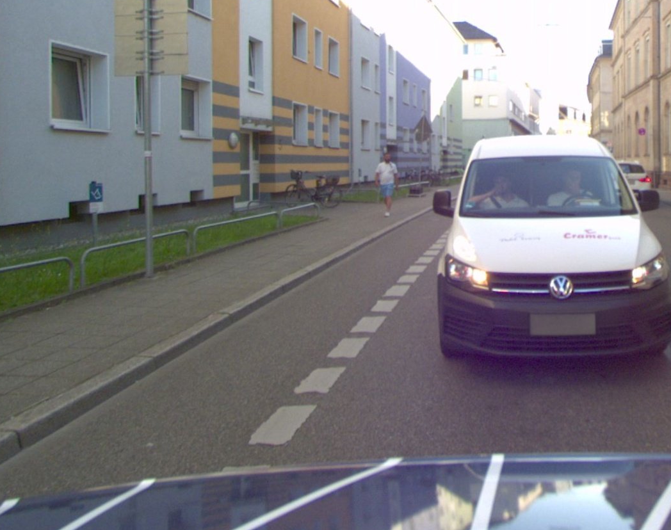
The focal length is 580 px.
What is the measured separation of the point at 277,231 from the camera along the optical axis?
12388 mm

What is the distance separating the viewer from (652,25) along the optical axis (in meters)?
26.3

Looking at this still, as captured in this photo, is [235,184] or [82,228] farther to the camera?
[235,184]

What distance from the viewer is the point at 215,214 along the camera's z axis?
15258 mm

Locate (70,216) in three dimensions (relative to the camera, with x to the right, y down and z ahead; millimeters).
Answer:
(-4146, -931, 11337)

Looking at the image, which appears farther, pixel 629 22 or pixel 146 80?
pixel 629 22

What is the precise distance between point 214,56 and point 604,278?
12578 mm

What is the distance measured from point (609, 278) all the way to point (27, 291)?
264 inches

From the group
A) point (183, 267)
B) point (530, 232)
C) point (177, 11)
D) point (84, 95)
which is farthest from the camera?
point (84, 95)

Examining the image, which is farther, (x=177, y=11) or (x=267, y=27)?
(x=267, y=27)

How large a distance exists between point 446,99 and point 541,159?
129 feet

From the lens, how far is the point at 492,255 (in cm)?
417

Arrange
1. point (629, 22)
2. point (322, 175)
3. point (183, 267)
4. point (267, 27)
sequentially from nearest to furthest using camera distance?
point (183, 267) → point (267, 27) → point (322, 175) → point (629, 22)

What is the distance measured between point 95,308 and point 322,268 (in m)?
3.07

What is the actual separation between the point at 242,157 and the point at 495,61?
2044 inches

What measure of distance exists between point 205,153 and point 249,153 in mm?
3004

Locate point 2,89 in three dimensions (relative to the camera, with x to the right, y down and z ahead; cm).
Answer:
(-443, -255, 946)

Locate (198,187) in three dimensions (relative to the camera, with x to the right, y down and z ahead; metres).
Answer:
(-2.81, -1.79, 14.19)

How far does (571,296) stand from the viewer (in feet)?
11.9

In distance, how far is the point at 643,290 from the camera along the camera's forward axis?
150 inches

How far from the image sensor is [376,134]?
27297 mm

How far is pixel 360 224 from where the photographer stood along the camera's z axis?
47.9 feet

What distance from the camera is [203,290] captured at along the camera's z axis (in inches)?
318
